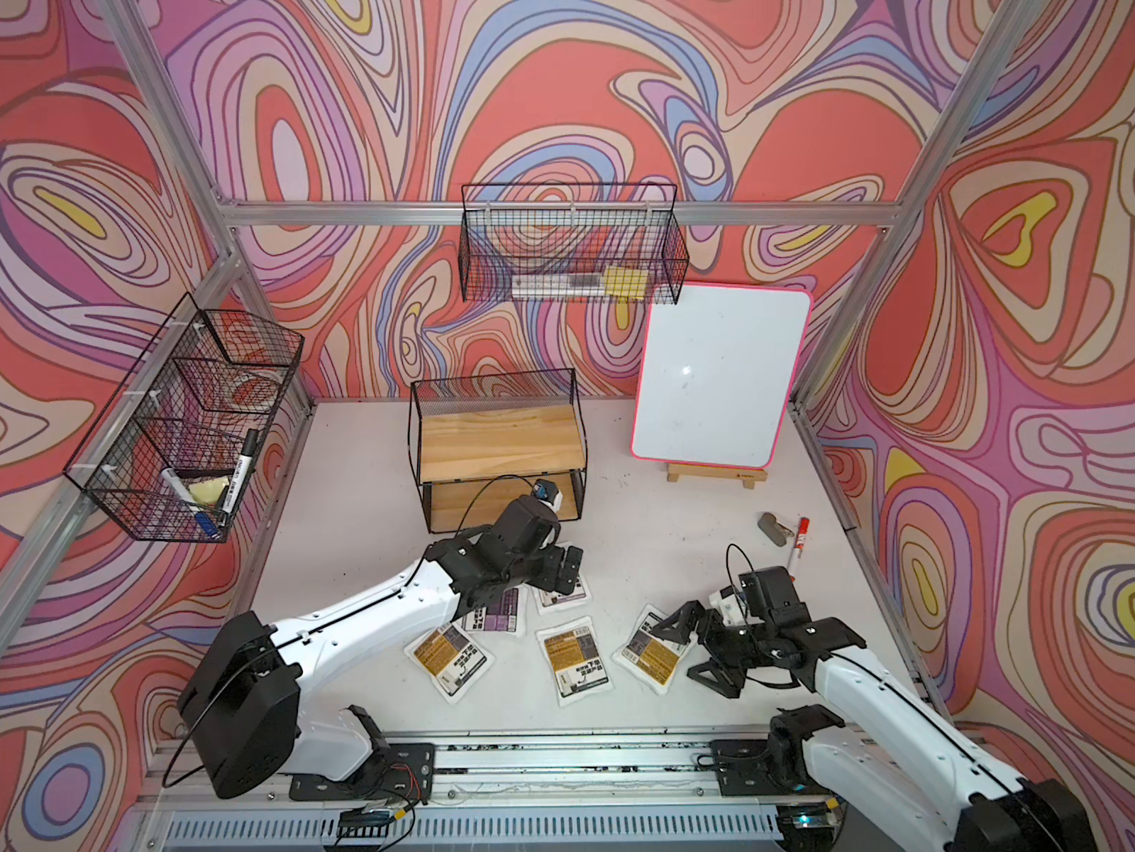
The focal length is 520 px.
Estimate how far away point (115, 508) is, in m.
0.648
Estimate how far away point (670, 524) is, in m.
1.012
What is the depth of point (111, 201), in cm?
69.8
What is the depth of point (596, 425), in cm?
118.4
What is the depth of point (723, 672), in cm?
73.4
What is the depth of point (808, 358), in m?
1.187
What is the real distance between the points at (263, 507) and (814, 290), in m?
1.217
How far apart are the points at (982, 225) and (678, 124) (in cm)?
47.7
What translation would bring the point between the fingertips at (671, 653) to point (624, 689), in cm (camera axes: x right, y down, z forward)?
-7.2, 5.9, 0.8
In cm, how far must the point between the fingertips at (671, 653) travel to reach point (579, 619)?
15.8
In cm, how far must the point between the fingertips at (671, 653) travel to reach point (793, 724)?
19.4
